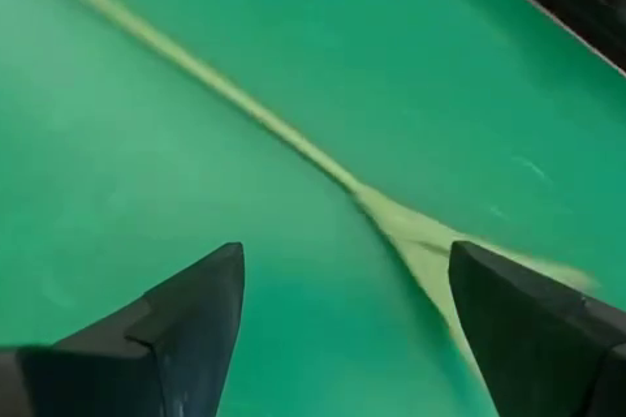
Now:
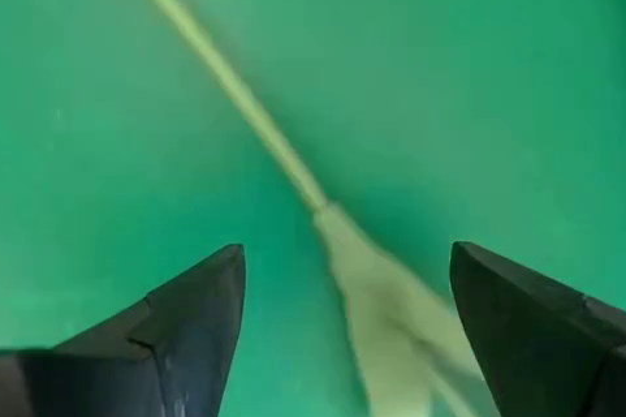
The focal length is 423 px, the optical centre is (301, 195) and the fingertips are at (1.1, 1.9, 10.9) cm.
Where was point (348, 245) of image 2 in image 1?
[386, 210]
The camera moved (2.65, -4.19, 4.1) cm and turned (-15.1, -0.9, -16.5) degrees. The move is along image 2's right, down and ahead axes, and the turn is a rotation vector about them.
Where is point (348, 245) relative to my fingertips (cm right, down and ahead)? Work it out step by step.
In image 1: (386, 210)
Lens distortion: small
Corrected for the turn = (386, 210) rotated by (15.1, 0.9, 16.5) degrees = (403, 124)
Parallax in y = 124 - 245 = -121 px
Pixels from centre = 124 - 195 = -71 px
Depth = (focal length × move down - pixels from centre × move ahead) / parallax = (423 × (-4.19) - (-71) × 4.1) / (-121) = (-1772.37 - (-291.1)) / (-121) = -1481.27 / (-121) = 12.2 cm
Right of the camera = (x - centre x) × depth / focal length = (348 - 301) × 12.2 / 423 = 1.4 cm
Down from the camera = (y - centre y) × depth / focal length = (245 - 195) × 12.2 / 423 = 1.4 cm
Offset = (right, down, depth) - fingertips = (1.4, 1.4, 12.2) - (1.1, 1.9, 10.9) = (0.3, -0.5, 1.3) cm
Would closing now pinch that exact spot? maybe
